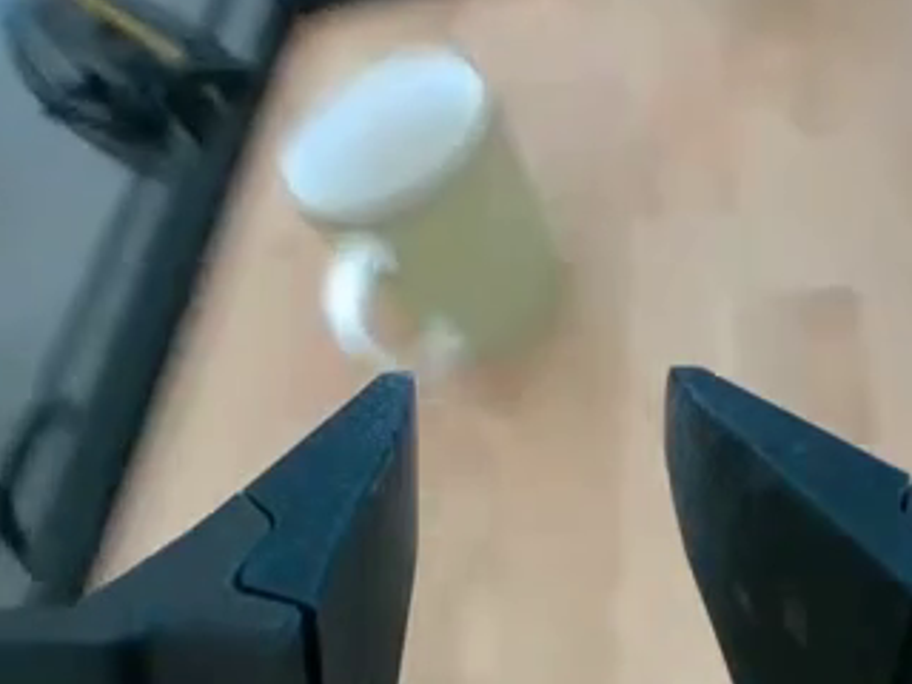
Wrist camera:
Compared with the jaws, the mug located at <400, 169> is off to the left.
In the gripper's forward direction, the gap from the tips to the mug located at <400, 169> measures 23.6 centimeters.
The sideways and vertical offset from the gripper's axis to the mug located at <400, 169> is 2.9 centimeters to the left and 3.8 centimeters down.
